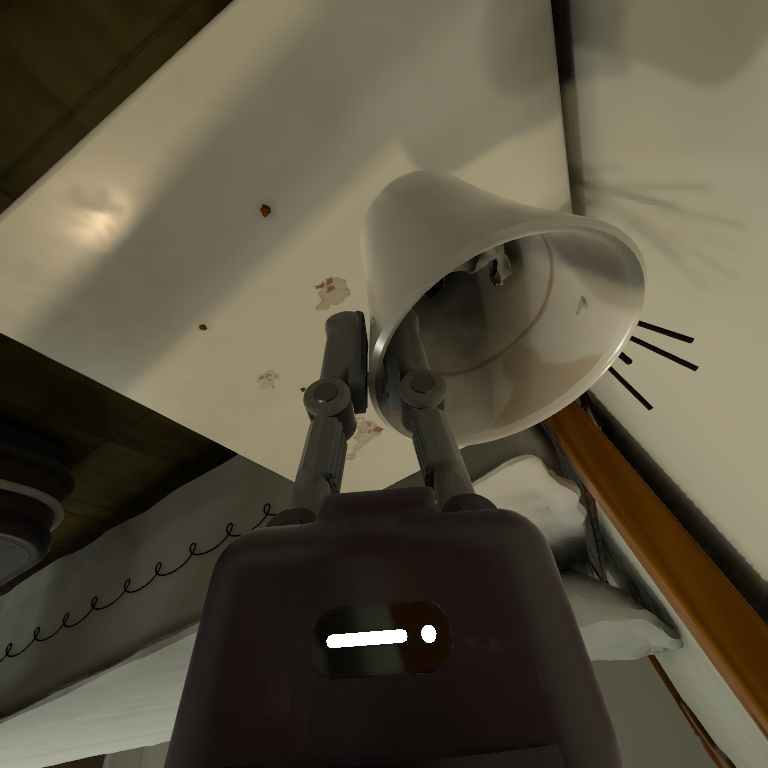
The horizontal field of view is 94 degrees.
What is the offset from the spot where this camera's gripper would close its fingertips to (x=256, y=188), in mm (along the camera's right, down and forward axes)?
(-76, -109, 100)

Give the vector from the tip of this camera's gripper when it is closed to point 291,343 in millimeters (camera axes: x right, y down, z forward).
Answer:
(-77, -23, 187)

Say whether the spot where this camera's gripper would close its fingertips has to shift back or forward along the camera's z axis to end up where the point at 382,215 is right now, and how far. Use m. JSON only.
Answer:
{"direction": "forward", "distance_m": 0.018}

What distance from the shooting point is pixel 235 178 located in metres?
0.213

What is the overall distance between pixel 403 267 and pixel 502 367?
74 millimetres

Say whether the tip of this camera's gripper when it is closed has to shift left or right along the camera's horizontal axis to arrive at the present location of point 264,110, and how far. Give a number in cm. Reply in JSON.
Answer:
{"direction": "left", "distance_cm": 6.2}

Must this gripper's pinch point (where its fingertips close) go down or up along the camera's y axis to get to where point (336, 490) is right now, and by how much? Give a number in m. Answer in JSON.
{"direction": "down", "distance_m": 0.039}

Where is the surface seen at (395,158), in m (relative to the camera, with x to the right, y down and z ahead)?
(0.007, -0.145, 0.227)

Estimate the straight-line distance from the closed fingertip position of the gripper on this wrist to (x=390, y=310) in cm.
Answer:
3.1

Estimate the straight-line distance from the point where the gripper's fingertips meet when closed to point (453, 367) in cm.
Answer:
5.0

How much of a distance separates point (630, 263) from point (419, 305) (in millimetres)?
100

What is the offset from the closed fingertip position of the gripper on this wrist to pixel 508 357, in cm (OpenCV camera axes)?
(5.6, 0.1, 3.0)

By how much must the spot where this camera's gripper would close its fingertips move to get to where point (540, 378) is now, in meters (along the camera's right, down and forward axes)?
(0.065, 0.010, 0.020)

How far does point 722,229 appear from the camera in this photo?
194mm

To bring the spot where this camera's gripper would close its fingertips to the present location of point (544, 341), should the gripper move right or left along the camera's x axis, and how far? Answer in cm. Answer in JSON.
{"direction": "right", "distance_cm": 6.7}

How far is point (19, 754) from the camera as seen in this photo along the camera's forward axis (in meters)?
0.959

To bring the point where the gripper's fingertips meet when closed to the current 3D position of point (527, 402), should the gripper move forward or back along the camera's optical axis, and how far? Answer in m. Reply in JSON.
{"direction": "forward", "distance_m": 0.021}

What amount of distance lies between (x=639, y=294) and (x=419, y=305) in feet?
0.320

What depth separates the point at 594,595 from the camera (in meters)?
0.711

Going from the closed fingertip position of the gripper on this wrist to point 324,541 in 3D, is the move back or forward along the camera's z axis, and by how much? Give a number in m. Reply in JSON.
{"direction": "back", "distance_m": 0.062}
